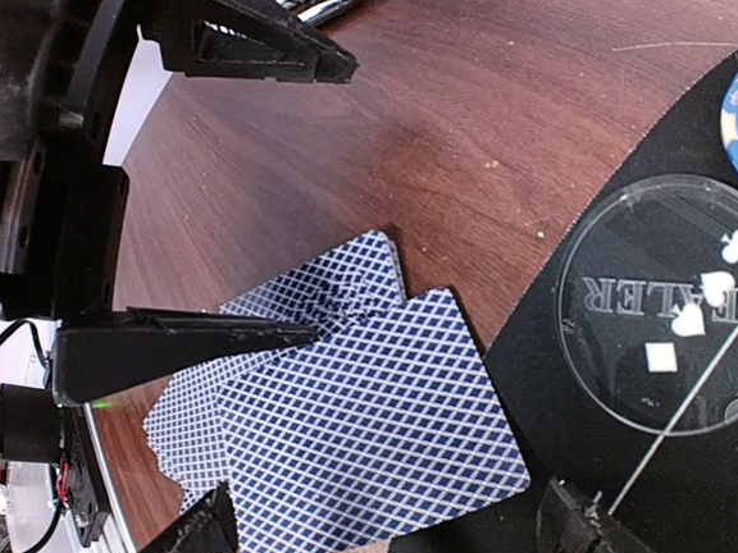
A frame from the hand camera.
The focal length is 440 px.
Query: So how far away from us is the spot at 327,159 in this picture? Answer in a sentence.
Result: The distance between the lens and the spot at 327,159 is 6.8 inches.
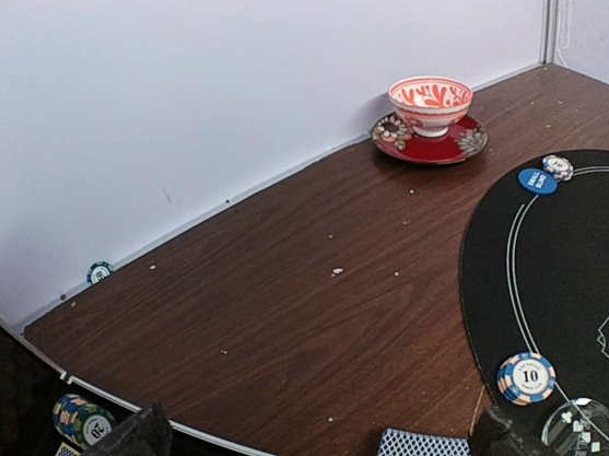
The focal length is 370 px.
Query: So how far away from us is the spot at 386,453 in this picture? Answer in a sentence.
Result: The distance between the lens and the spot at 386,453 is 7.8 inches.
